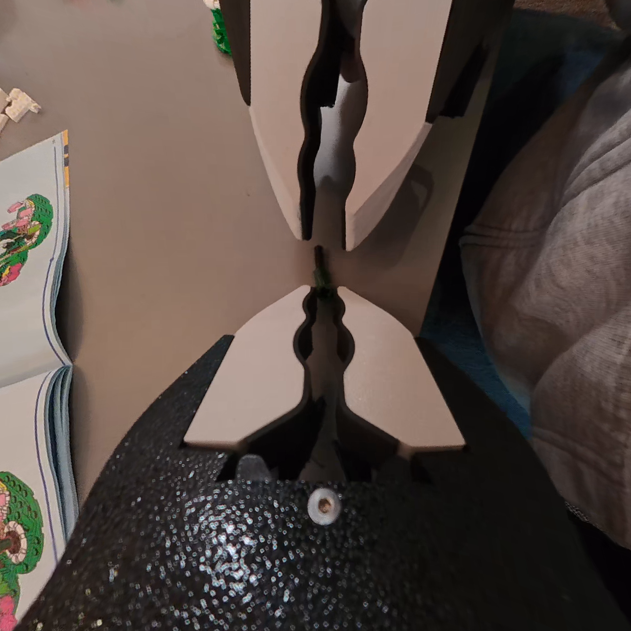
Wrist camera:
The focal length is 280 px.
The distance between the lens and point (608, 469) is nine centimetres.
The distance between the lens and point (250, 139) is eighteen centimetres.
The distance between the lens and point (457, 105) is twelve centimetres.
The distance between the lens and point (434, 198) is fifteen centimetres.
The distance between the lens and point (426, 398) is seven centimetres.
